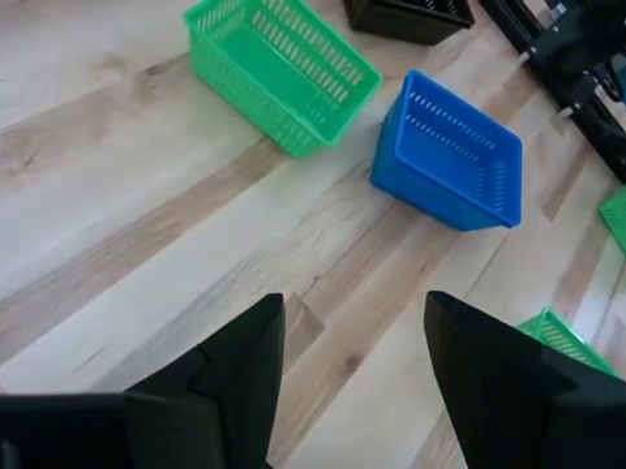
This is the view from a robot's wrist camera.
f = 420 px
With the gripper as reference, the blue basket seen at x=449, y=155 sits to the right.
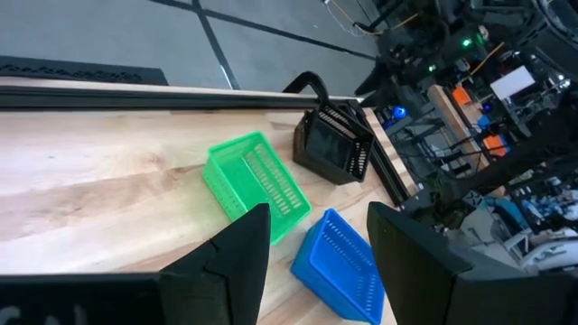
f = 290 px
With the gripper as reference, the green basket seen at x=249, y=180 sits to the left.
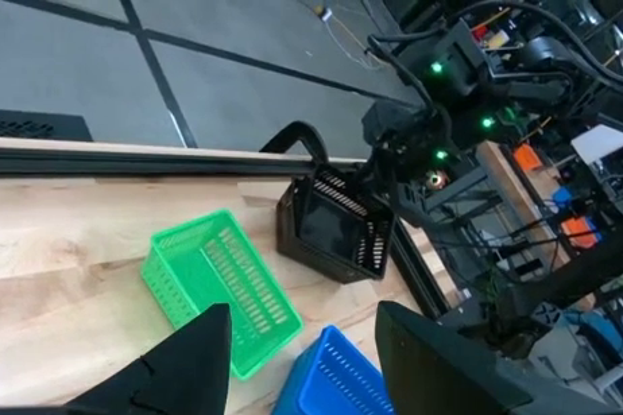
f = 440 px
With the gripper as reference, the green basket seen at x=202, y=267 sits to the left.
